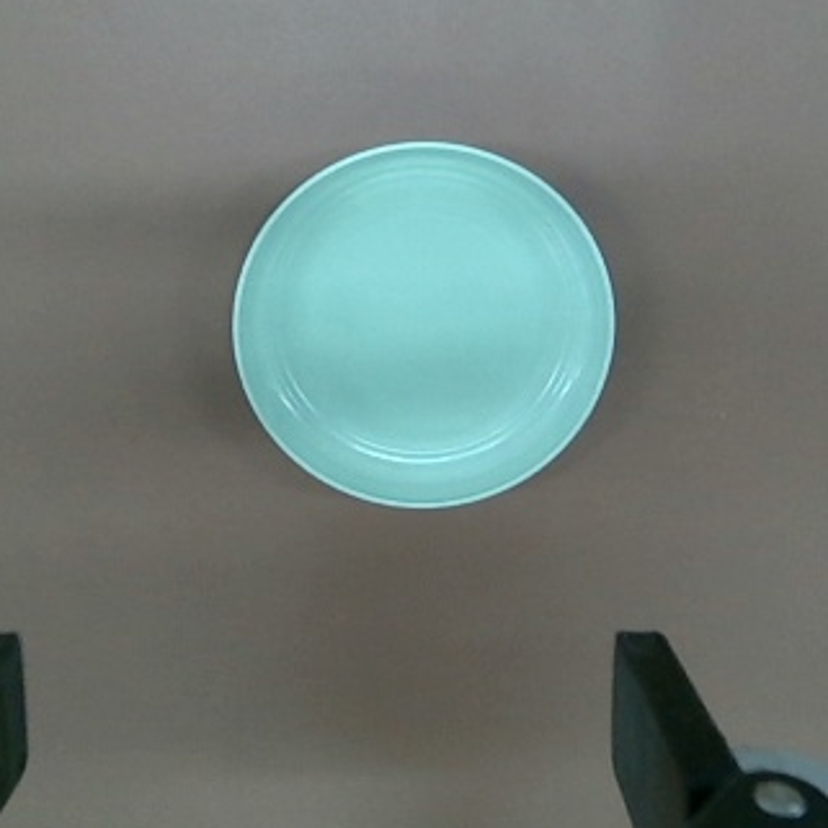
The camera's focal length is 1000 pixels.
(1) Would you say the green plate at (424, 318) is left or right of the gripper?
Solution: Measured against the claw, the green plate at (424, 318) lies right.
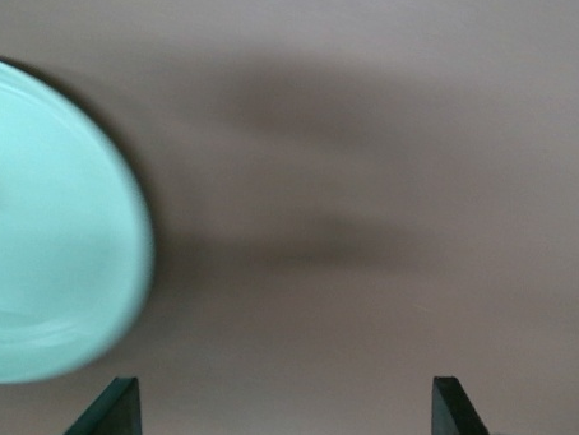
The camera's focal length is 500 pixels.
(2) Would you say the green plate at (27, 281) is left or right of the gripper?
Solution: Measured against the claw, the green plate at (27, 281) lies left.
